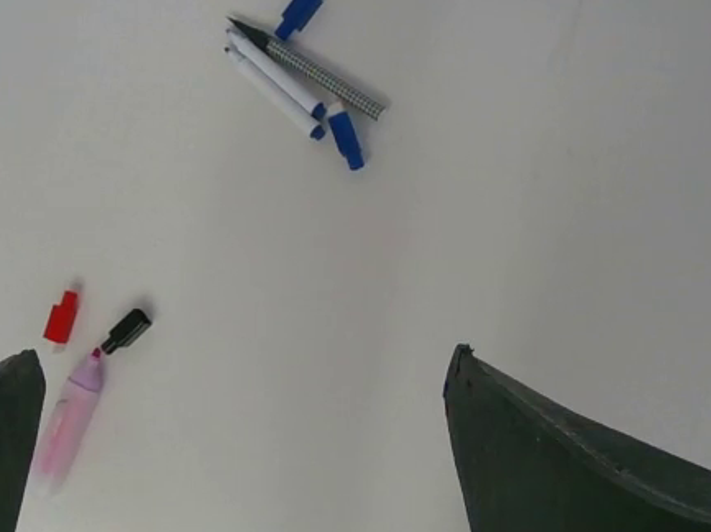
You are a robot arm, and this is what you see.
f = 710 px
1. Which way, right or left, should you tell someone standing in front of the camera and facing it to turn so the black cap at (135, 322) is straight ahead?
right
2. I want a half-size crop that includes the red cap at (63, 311). Which half do I discard, right or left?
right
3. If only the black cap at (135, 322) can be moved, which way, right or left, should it go in the camera image to line up with the gripper?
right
